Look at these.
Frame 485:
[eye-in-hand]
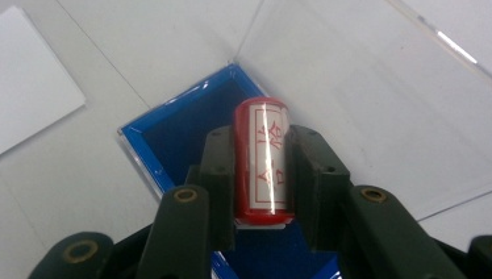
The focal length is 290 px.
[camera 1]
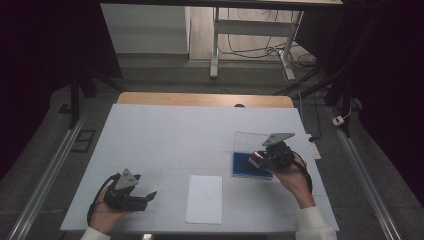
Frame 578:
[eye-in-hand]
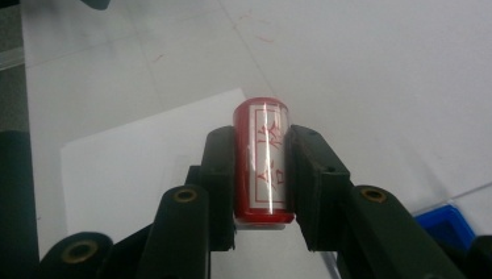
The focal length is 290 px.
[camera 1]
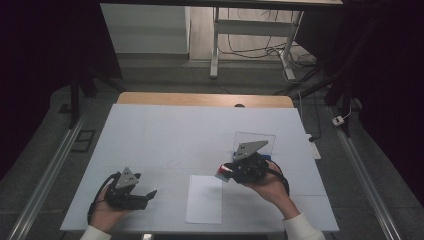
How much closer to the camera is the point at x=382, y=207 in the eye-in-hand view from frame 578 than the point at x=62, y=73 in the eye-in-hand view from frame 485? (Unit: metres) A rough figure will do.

0.12

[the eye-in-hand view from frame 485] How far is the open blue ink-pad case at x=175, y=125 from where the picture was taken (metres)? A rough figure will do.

0.17

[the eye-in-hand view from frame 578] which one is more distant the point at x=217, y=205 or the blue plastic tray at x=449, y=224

blue plastic tray at x=449, y=224

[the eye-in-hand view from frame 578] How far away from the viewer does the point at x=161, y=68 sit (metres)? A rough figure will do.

0.26

